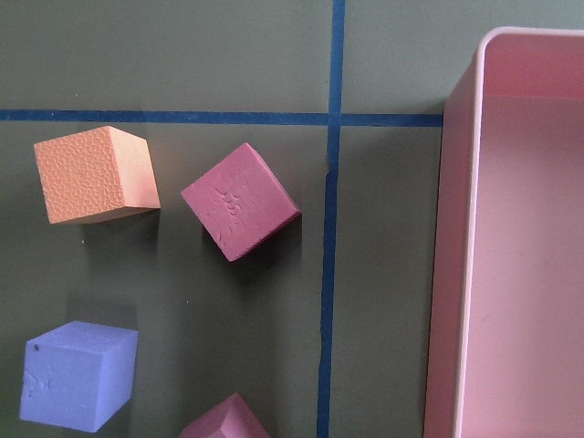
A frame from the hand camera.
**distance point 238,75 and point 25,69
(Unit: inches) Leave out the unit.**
7.5

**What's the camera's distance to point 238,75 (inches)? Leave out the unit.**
14.0

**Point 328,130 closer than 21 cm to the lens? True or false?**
false

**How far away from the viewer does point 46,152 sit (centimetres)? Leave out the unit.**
30.6

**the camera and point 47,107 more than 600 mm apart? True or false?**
false

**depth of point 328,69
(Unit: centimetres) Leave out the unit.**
34.9

